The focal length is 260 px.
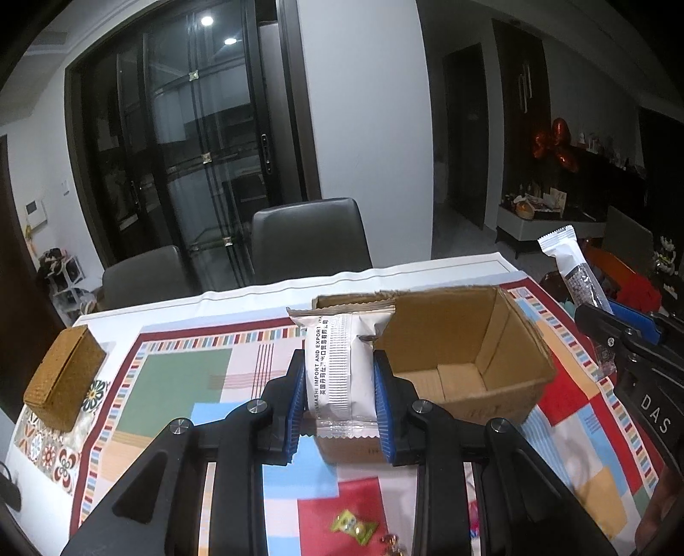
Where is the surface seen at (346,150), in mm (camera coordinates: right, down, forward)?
(38, -667, 1122)

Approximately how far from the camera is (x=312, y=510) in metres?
0.220

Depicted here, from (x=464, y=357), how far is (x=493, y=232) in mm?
2496

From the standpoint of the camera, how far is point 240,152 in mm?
1170

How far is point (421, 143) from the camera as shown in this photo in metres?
1.120

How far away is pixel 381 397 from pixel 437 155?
372.7 cm

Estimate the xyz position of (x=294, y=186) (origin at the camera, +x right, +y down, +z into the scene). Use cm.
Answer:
(-23.1, -54.9, 129.3)

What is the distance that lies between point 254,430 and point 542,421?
392 mm

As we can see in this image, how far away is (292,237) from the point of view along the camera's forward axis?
0.849 m

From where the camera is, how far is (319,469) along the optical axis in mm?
264

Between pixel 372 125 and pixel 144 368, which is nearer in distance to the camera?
pixel 144 368

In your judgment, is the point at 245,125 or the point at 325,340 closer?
the point at 325,340

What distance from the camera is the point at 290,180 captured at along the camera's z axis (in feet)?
4.176

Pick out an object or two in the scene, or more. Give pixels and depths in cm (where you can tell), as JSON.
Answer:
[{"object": "woven brown box", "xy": [64, 377]}, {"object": "colourful checked cloth", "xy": [184, 377], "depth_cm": 40.3}, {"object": "open cardboard box", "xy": [470, 359], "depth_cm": 35.4}, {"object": "white snack packet", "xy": [340, 364], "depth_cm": 10.1}, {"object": "snack bar", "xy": [577, 270]}]

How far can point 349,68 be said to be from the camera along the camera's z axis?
0.886m

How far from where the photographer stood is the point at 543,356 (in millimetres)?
190

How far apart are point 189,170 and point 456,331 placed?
1.483 meters

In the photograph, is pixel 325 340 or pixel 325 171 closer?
pixel 325 340
